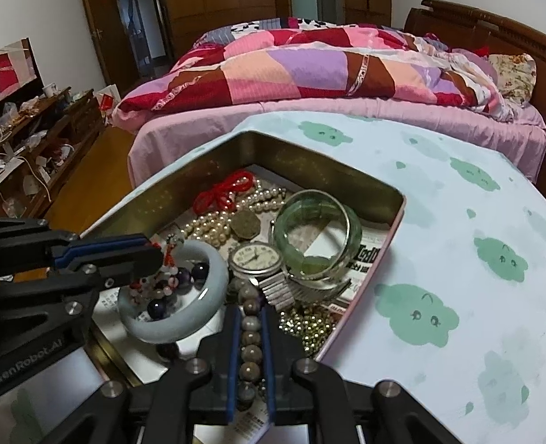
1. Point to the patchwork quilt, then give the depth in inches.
322,67, 29.9 inches
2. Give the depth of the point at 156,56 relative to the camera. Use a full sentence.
The depth of the point at 156,56 is 145.7 inches.
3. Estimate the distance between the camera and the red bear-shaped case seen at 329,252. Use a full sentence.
I can't answer that: there isn't a red bear-shaped case in the photo.
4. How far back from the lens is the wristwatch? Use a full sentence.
Looking through the camera, the wristwatch is about 6.7 inches away.
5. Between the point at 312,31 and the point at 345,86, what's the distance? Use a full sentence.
The real-world distance between the point at 312,31 and the point at 345,86 is approximately 16.7 inches.
